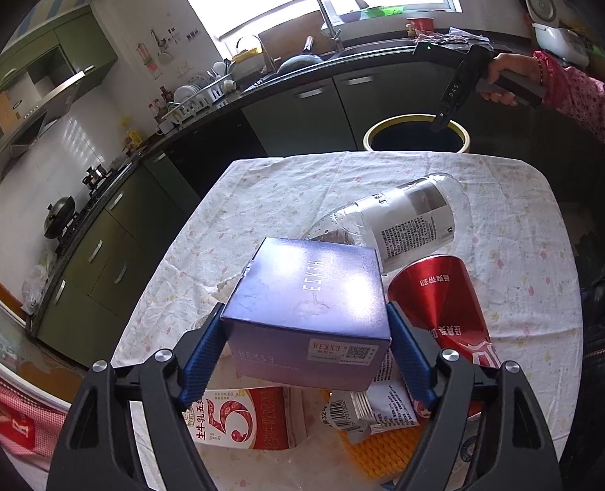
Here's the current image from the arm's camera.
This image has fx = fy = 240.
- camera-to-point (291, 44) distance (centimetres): 95.3
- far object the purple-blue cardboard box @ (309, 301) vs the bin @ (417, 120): bin
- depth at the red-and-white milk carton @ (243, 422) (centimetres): 14.4
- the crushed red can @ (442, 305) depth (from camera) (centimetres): 12.2
